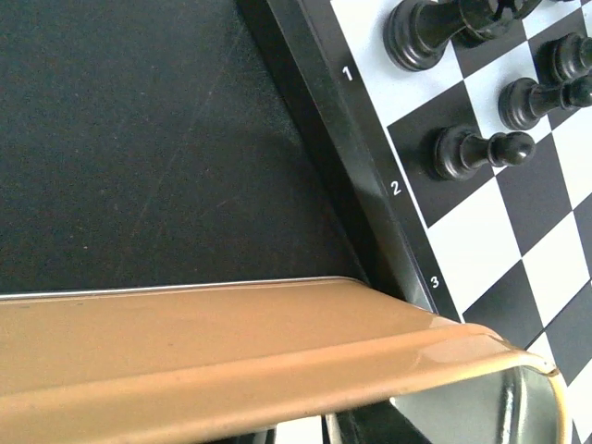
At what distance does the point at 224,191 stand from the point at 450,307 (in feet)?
0.249

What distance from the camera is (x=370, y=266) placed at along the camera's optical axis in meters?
0.110

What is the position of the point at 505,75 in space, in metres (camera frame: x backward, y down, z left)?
(-0.112, -0.046, -0.065)

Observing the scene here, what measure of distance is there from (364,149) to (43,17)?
76mm

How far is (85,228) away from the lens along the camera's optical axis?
0.266 ft

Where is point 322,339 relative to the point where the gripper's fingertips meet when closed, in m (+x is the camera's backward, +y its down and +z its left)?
(0.035, -0.014, -0.004)

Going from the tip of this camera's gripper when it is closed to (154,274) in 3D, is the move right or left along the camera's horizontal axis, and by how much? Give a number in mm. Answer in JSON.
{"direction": "left", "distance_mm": 35}

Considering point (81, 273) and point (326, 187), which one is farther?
point (326, 187)

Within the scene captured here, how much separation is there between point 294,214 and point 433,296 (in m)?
0.048

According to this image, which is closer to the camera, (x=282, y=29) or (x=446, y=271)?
(x=282, y=29)

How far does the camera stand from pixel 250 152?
3.77 inches

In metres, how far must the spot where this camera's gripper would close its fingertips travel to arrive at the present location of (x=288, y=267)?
0.022

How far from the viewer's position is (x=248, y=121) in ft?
0.311

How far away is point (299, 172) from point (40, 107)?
2.43 inches

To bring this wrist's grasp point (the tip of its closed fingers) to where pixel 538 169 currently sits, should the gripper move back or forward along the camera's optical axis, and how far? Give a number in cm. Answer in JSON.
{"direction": "forward", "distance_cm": 2.7}

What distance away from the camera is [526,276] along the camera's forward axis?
12.5 centimetres

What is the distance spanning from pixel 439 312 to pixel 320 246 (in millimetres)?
41

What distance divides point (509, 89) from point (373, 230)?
62 millimetres

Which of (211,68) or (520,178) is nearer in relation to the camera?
(211,68)

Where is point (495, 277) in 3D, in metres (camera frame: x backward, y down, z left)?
(-0.118, 0.017, -0.065)

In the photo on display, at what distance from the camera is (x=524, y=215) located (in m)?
0.122

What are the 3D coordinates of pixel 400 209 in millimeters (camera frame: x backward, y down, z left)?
(-99, -4, -28)

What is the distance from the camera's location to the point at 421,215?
102mm

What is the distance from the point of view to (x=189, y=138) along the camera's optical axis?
8.9 cm

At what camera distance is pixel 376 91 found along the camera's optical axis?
0.092 meters
